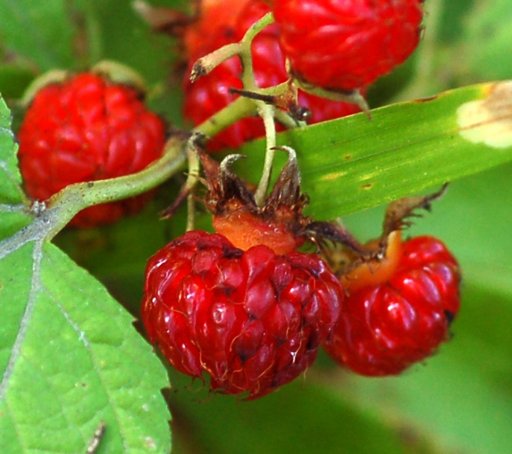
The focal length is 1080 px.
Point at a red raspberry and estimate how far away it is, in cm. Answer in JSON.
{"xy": [238, 311], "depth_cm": 7.5}
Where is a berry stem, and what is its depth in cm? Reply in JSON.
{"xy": [268, 152], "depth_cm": 8.0}
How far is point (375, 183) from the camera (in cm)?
8.5
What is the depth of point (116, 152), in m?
0.093
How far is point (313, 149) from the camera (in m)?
0.086
